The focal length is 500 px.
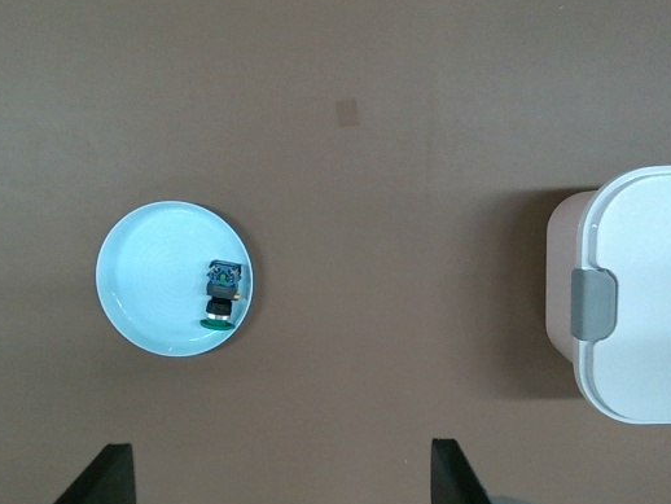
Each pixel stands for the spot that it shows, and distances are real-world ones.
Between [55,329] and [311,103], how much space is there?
0.415 m

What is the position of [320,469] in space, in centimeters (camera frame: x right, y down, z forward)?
(-1.9, 27.6, 62.9)

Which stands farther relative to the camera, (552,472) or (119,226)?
(552,472)

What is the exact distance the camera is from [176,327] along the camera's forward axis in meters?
0.599

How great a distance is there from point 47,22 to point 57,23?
0.47 inches

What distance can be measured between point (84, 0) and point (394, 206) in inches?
16.58

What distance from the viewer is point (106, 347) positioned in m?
0.605

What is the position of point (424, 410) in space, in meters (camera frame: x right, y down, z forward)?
(0.109, 0.196, 0.622)

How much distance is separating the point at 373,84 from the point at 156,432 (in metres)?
0.498

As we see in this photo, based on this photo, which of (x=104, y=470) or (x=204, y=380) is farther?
(x=204, y=380)

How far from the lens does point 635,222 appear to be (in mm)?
441

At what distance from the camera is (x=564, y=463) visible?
0.633 metres

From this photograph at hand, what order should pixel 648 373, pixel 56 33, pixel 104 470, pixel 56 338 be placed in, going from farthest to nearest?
pixel 56 338
pixel 56 33
pixel 648 373
pixel 104 470

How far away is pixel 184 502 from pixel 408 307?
381 mm

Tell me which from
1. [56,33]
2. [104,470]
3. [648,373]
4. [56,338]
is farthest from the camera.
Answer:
[56,338]

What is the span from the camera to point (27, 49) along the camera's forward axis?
0.560 meters

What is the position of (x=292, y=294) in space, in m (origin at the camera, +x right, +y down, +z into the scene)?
(-0.053, 0.051, 0.601)

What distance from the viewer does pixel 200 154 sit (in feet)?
1.897

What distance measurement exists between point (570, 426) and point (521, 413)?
64mm

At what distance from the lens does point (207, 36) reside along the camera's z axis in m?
0.563

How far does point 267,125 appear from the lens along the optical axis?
0.576 m

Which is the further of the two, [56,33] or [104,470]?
[56,33]

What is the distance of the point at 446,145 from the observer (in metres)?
0.582
